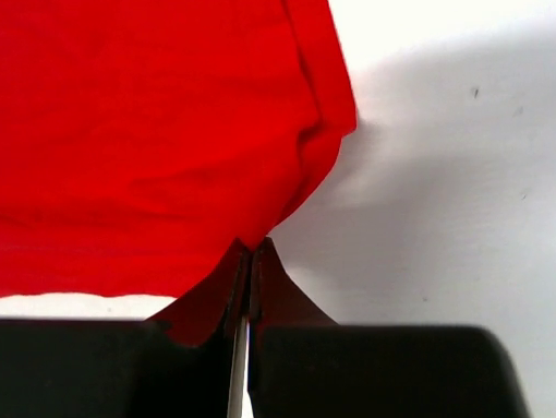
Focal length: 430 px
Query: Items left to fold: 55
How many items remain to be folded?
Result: 55 items
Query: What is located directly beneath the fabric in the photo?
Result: A white surface
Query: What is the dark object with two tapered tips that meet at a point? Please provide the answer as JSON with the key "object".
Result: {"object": "gripper"}
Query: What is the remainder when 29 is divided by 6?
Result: The remainder when 29 is divided by 6 is 5.
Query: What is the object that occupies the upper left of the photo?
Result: A red cloth
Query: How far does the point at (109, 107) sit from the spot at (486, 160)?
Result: 16 cm
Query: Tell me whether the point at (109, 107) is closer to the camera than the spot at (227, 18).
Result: Nope
